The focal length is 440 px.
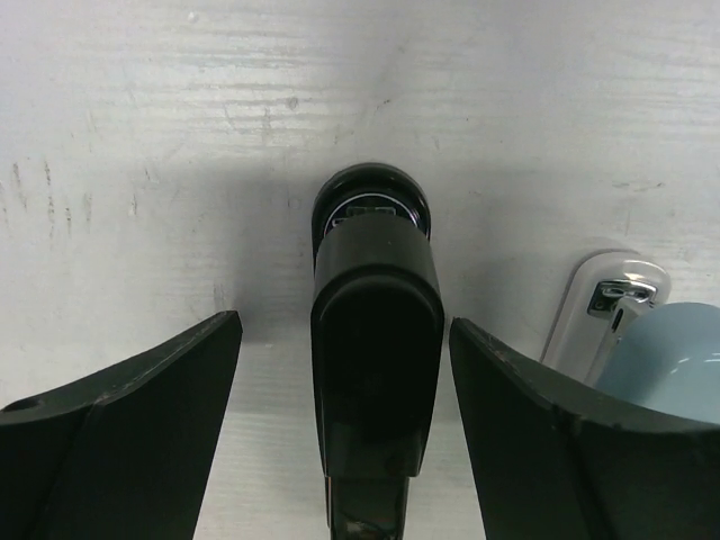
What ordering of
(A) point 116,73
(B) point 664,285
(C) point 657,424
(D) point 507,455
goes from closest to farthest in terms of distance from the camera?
(C) point 657,424 < (D) point 507,455 < (A) point 116,73 < (B) point 664,285

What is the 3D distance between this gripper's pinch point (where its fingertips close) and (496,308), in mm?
53

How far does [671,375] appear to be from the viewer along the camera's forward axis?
104 mm

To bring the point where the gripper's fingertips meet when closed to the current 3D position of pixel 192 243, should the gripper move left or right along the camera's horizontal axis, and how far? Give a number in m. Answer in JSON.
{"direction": "left", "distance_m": 0.049}

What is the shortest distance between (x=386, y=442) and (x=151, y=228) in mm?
99

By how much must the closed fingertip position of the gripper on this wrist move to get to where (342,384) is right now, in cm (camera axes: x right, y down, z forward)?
(0.2, 0.6, -5.5)

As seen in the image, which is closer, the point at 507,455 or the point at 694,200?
the point at 507,455

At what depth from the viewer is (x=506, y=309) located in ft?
0.501

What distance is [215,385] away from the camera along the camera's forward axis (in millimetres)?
126

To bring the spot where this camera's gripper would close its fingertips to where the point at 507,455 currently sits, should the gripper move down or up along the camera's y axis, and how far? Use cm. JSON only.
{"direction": "down", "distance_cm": 2.0}

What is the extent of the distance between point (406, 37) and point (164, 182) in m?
0.083

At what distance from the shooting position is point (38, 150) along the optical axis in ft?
0.434

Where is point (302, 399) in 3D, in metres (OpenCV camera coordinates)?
(-0.021, 0.048, 0.169)

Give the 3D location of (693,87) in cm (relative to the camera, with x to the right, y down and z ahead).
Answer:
(9.5, -5.3, 12.4)

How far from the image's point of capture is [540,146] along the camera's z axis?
0.131 meters

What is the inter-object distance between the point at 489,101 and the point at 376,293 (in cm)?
7.6

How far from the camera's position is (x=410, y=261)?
0.289 ft

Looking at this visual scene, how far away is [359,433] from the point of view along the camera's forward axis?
0.103 metres

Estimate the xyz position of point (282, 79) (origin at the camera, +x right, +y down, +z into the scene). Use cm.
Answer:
(-2.1, -5.5, 12.4)

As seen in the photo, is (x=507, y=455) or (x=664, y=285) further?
(x=664, y=285)

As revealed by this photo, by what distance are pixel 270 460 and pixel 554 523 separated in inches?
5.23

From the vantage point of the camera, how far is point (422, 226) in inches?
5.37

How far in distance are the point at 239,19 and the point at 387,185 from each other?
6.0 centimetres

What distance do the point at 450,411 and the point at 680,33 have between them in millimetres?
139

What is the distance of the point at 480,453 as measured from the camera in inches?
4.39

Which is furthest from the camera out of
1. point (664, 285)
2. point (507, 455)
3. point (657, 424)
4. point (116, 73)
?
point (664, 285)
